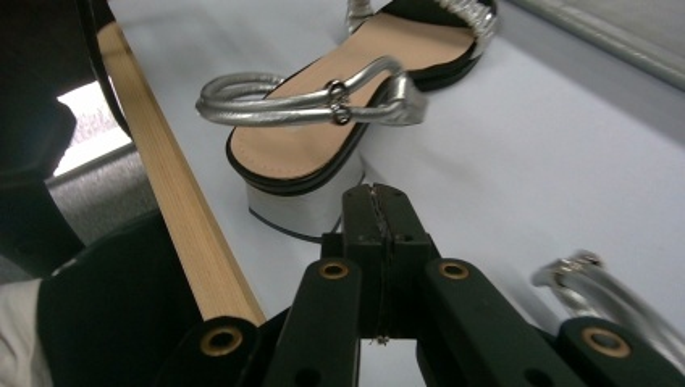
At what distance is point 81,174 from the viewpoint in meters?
1.075

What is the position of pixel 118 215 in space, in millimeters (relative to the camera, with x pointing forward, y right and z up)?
(993, -635, -63)

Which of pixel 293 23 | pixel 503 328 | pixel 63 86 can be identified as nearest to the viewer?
pixel 503 328

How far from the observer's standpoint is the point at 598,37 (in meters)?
0.245

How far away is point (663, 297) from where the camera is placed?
156 millimetres

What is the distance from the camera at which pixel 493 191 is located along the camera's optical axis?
19.2 centimetres

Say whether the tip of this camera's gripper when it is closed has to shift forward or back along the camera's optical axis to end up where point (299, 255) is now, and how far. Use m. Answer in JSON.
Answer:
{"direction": "forward", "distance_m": 0.068}

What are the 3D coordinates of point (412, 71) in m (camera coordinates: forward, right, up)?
(0.223, 0.045, 0.077)

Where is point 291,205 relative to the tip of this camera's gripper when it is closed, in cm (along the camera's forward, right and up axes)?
(6.3, -3.4, 0.0)

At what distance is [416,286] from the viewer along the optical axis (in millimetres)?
74

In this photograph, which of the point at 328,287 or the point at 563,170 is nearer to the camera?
the point at 328,287

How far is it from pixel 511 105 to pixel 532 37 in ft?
0.250

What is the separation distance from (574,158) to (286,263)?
0.171 m

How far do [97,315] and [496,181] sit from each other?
25.9cm

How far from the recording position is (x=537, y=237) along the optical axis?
0.576 feet

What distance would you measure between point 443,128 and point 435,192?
0.158ft

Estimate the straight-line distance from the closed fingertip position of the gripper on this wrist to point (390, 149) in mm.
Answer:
107

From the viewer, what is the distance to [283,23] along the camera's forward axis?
291 millimetres

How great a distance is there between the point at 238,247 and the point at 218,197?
0.117 ft

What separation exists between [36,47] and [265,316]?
121.2 cm

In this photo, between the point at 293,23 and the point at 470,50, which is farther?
the point at 293,23

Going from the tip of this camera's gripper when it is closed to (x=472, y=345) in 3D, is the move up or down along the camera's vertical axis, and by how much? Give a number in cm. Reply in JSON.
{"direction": "down", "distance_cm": 1.7}

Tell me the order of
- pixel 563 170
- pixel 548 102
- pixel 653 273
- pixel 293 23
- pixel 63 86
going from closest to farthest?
1. pixel 653 273
2. pixel 563 170
3. pixel 548 102
4. pixel 293 23
5. pixel 63 86

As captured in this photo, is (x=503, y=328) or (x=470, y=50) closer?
(x=503, y=328)

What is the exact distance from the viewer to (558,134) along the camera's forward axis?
20.9 centimetres

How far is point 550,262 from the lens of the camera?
0.553 ft

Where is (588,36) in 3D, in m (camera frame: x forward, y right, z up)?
(0.249, 0.177, 0.112)
